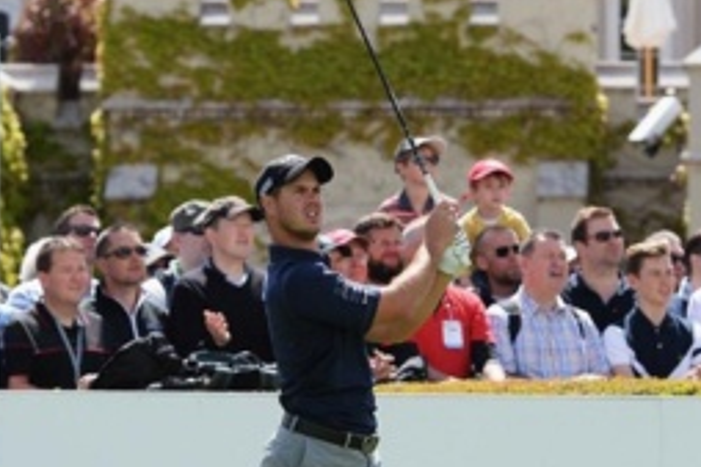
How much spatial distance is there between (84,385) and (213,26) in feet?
75.9

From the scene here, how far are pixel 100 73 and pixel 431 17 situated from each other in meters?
3.26

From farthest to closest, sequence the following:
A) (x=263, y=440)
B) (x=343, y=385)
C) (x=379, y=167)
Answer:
(x=379, y=167) > (x=263, y=440) > (x=343, y=385)

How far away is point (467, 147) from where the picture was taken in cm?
3937

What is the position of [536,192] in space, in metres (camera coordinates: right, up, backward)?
(1.77, 0.39, -38.92)

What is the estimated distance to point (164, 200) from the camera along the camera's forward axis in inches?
1537

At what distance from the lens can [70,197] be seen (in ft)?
130

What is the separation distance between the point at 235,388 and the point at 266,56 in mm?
23556

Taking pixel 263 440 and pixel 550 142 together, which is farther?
pixel 550 142

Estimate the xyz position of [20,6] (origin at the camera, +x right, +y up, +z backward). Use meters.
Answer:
(-3.97, 2.73, -49.53)

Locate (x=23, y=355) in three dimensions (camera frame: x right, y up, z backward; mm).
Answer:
(-1328, -493, -16664)

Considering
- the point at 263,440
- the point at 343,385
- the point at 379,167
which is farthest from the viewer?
the point at 379,167

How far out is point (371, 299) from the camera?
12.7m

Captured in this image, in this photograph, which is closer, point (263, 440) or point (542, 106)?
point (263, 440)

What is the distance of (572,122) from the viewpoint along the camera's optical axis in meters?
39.3

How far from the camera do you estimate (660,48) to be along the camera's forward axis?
4355cm

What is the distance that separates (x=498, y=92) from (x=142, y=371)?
76.6 ft

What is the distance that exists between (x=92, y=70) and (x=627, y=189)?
17.7ft

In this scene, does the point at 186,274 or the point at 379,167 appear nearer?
the point at 186,274

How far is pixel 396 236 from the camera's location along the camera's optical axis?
59.6 feet

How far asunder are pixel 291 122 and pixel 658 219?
3644mm

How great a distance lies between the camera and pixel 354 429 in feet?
42.7

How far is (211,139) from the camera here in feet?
130
